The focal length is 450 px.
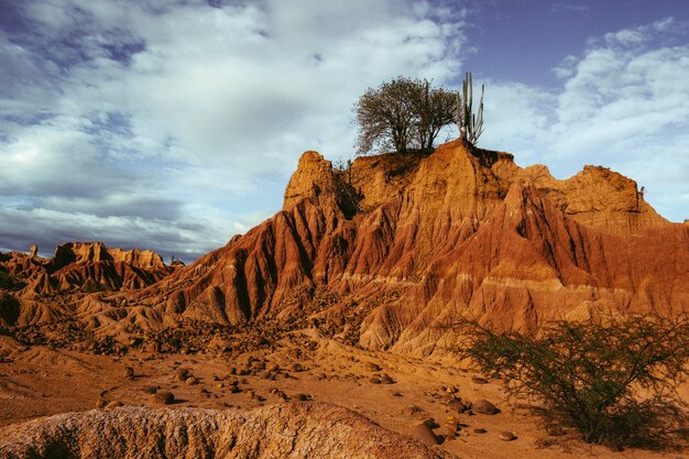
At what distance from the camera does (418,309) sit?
29.4 metres

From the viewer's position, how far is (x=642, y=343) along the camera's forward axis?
1639cm

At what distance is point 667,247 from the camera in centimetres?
2852

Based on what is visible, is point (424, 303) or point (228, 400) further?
point (424, 303)

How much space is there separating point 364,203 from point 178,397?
30.2m

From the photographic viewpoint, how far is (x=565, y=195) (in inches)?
1372

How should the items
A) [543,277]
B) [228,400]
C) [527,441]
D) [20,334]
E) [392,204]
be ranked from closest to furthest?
[527,441]
[228,400]
[543,277]
[20,334]
[392,204]

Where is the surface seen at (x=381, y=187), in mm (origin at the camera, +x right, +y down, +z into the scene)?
(3763, -4269, 45875)

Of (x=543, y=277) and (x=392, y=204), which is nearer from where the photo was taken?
(x=543, y=277)

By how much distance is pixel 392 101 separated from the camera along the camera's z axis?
5144 cm

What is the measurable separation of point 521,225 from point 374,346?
1290 cm

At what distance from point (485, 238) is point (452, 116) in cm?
2406

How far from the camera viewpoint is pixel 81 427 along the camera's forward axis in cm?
722

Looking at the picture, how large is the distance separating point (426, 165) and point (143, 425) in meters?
36.2

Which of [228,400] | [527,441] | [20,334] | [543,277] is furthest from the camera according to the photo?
[20,334]

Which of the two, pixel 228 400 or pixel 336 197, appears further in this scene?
pixel 336 197

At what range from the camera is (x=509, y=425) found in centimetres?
1677

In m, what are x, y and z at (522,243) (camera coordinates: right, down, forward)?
(11.38, 0.92, 28.77)

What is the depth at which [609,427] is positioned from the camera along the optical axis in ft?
47.3

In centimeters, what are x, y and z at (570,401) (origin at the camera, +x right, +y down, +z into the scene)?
(769, 583, 1527)

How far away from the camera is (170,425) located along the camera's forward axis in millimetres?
7594

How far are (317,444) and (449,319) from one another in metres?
22.2

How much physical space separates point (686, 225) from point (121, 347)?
37.6 metres
